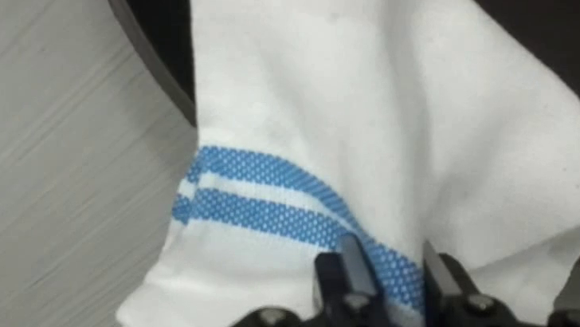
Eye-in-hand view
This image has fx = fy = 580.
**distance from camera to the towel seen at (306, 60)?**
6.4 in

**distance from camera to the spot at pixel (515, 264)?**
6.8 in

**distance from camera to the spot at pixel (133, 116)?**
11.0 in

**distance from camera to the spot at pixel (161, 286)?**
7.0 in

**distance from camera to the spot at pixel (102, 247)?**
12.0 in

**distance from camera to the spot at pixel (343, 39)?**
6.3 in

